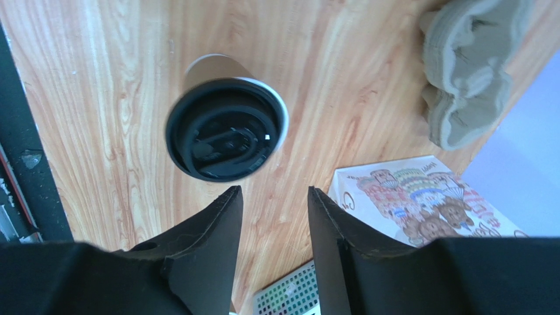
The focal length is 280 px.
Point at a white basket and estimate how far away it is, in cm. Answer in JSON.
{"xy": [288, 298], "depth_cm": 55.2}
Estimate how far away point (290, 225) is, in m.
0.499
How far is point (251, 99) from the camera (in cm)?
19.8
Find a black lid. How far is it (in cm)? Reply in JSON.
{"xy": [222, 131], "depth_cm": 19.9}
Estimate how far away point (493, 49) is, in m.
0.329
